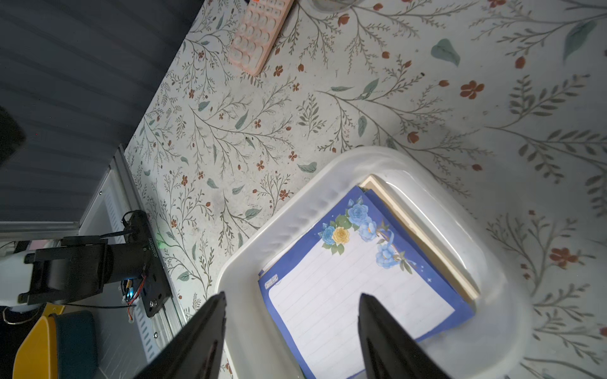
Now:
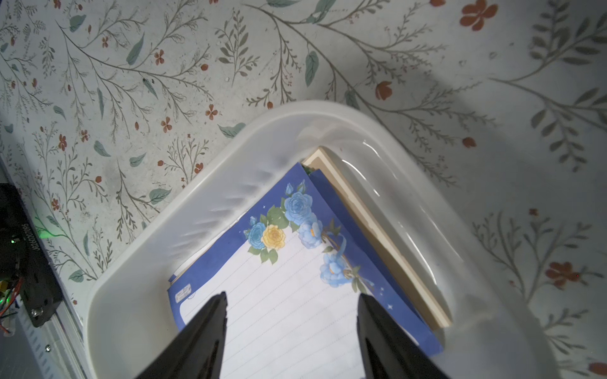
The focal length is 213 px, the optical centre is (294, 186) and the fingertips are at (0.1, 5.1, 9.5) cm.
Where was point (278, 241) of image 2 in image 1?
[344, 238]
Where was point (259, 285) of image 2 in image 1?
[330, 271]
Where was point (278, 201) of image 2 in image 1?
[343, 211]
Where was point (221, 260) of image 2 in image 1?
[301, 255]
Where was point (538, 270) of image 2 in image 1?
[543, 255]
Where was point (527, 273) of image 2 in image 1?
[535, 258]
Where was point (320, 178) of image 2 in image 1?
[372, 194]
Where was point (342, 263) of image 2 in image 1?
[392, 250]
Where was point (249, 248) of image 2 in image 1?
[323, 244]
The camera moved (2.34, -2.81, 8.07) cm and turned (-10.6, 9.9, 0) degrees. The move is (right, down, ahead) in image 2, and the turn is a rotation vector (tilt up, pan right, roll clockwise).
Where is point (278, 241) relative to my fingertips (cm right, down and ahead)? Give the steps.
Same point in image 1: (344, 238)
Lens distortion: small
Without the rotation = (344, 238) rotated by (10.6, -9.9, 0) degrees = (305, 197)
Disparity in y = 197 - 241 = -44 px
Pixels from centre = 197 - 186 = 11 px
Depth = (focal length * move down - pixels from centre * move ahead) / disparity = (213 * (-2.81) - 11 * 8.07) / (-44) = (-598.53 - 88.77) / (-44) = -687.3 / (-44) = 15.6 cm
Right of the camera ≈ -1.2 cm
Down from the camera ≈ 3.8 cm
From the fingertips = (right, down, depth) - fingertips = (-1.2, 3.8, 15.6) - (0.1, 5.1, 9.5) = (-1.3, -1.3, 6.1) cm
If I closed now, would that point be between the fingertips? no
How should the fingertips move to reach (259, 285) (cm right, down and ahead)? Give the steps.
Same point in image 1: (330, 271)
Lens distortion: small
Without the rotation = (330, 271) rotated by (10.6, -9.9, 0) degrees = (292, 227)
Disparity in y = 227 - 285 = -58 px
Pixels from centre = 227 - 186 = 41 px
Depth = (focal length * move down - pixels from centre * move ahead) / disparity = (213 * (-2.81) - 41 * 8.07) / (-58) = (-598.53 - 330.87) / (-58) = -929.4 / (-58) = 16.0 cm
Right of the camera ≈ -2.6 cm
Down from the camera ≈ 7.0 cm
From the fingertips = (right, down, depth) - fingertips = (-2.6, 7.0, 16.0) - (0.1, 5.1, 9.5) = (-2.7, 1.9, 6.5) cm
If I closed now, would that point be between the fingertips? no
